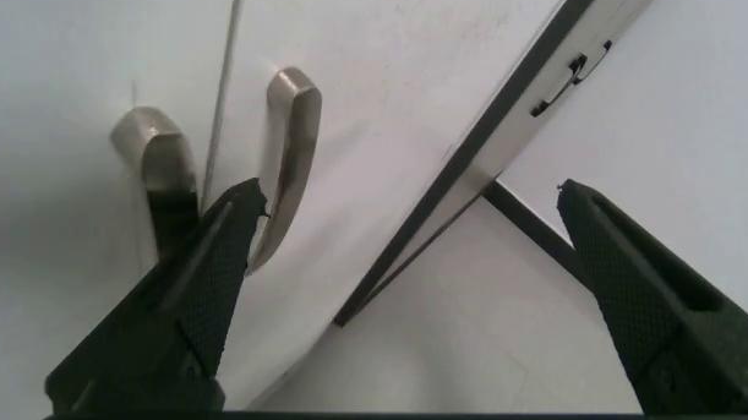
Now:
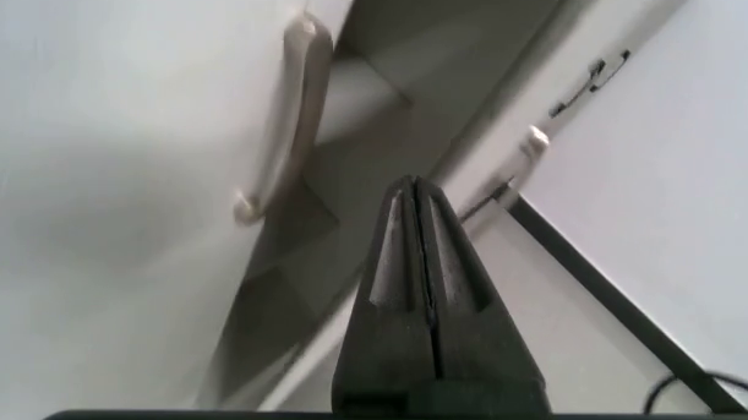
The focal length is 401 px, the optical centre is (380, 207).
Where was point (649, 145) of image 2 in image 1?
[637, 135]
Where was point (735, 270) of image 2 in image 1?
[731, 258]
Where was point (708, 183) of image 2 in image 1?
[699, 171]
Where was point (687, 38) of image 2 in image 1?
[670, 23]
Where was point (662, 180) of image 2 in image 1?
[653, 171]
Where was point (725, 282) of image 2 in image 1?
[722, 271]
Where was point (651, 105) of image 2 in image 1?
[637, 95]
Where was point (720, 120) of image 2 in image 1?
[709, 107]
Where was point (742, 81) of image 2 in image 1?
[729, 65]
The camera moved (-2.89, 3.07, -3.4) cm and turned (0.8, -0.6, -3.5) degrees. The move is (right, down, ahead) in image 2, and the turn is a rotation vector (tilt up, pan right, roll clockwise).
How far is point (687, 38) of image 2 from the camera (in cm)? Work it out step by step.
Same point in image 1: (670, 23)
Lens distortion: small
Corrected for the turn = (670, 23) rotated by (-0.8, 0.6, 3.5) degrees = (685, 46)
Shift in y = 46 - 38 = 8 px, too small to triangulate
Depth ≈ 77.5 cm
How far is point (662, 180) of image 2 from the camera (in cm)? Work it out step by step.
Same point in image 1: (653, 171)
Lens distortion: small
Corrected for the turn = (653, 171) rotated by (-0.8, 0.6, 3.5) degrees = (660, 193)
Shift in y = 193 - 180 = 13 px
Pixels from centre = 193 - 207 = -14 px
Depth = (focal length × move down - pixels from centre × move ahead) / shift = (401 × 3.07 - (-14) × (-3.4)) / 13 = (1231.07 - 47.6) / 13 = 1183.47 / 13 = 91.0 cm
